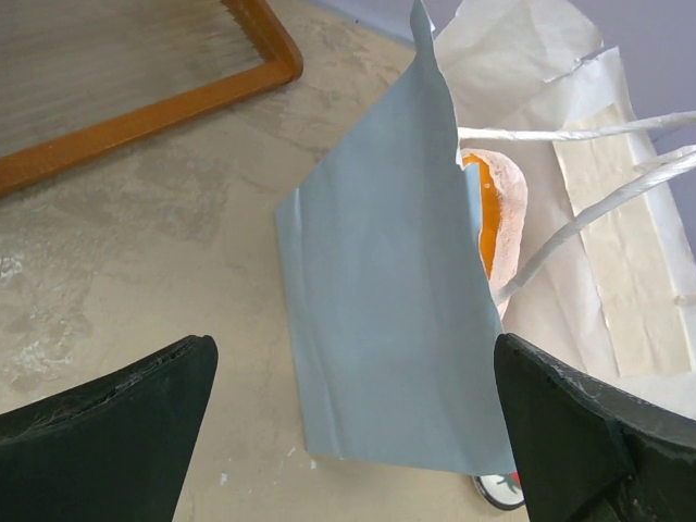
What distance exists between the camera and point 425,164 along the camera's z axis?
0.222m

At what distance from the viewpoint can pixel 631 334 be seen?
0.830 feet

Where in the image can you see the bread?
(489, 212)

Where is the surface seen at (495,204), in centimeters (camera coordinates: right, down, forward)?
(7.9, -3.0, 24.8)

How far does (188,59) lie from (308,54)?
128 mm

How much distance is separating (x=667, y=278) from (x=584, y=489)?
20.0cm

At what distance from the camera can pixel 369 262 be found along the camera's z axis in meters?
0.281

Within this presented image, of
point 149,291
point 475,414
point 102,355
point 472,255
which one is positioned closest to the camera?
point 472,255

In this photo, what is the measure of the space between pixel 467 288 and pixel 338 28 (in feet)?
1.450

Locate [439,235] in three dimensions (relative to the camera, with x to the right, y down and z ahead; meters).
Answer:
(0.042, -0.011, 0.209)

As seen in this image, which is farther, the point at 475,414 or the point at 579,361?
the point at 579,361

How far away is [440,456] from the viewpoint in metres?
0.229

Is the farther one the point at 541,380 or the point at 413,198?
the point at 413,198

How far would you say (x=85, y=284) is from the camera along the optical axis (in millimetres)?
340

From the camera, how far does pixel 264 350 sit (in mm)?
387

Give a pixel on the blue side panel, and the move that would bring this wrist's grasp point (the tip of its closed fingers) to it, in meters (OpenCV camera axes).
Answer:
[387,317], offset (0.021, 0.006, 0.117)

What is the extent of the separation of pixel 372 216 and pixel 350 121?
25.2 centimetres

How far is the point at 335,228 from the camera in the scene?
31.9 cm

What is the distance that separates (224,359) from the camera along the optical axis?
14.59 inches
